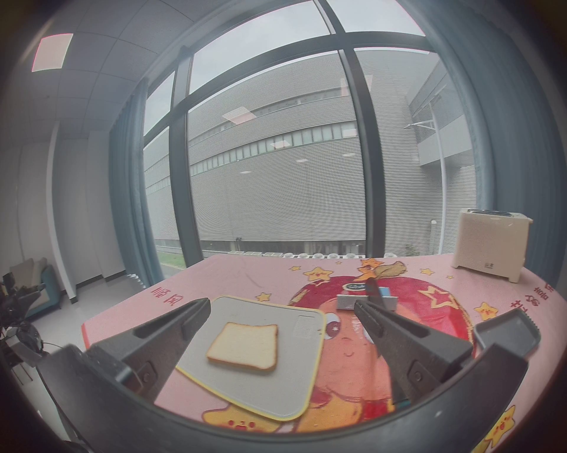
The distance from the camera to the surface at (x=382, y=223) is 65.3cm.
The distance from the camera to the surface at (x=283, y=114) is 84.2cm.
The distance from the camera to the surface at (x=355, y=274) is 38.4cm.
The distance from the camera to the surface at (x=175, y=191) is 114.9cm.
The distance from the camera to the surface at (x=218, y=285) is 40.1cm.
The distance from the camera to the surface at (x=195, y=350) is 18.6cm.
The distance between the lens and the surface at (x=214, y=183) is 115.7cm.
